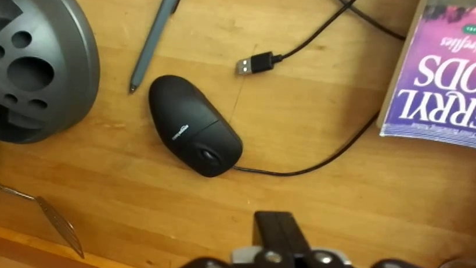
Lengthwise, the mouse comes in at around 4 inches.
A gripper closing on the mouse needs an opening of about 2 inches.
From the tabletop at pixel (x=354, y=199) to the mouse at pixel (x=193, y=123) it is 6 inches.
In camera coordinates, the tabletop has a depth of 15 inches.
